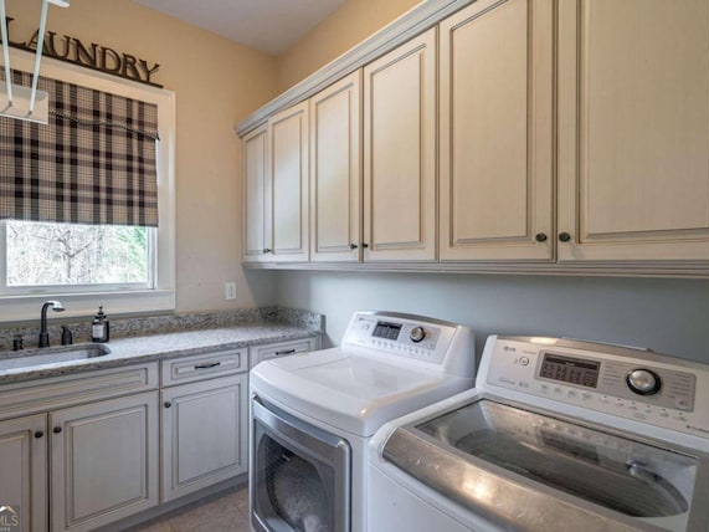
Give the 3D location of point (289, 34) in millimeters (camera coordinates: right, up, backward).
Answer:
(-460, 1632, -2607)

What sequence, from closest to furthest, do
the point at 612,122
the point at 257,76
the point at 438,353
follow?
the point at 612,122 → the point at 438,353 → the point at 257,76

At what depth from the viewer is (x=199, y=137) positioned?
250 cm

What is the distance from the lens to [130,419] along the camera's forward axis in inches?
69.0

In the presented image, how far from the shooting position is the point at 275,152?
7.68 ft

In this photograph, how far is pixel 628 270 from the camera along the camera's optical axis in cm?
104

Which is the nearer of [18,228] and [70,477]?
[70,477]

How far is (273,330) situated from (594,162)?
1.97 metres

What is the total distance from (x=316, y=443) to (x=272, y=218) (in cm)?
153

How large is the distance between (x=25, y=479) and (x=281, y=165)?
1.94 metres

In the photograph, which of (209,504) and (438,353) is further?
(209,504)

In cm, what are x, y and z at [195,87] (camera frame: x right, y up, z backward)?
(-108, 121, -248)

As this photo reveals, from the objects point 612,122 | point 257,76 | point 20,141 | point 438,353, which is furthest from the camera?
point 257,76

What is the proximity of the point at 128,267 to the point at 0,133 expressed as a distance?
904 millimetres

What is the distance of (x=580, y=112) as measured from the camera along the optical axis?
110cm

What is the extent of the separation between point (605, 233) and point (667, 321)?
16.6 inches

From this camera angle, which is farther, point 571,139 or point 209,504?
point 209,504

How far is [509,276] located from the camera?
1577 mm

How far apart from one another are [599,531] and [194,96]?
2851mm

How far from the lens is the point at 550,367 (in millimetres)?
1167

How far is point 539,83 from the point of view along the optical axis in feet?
3.86

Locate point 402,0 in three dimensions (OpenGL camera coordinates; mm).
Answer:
(256, 1423, -2013)

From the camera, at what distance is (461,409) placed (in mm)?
1151
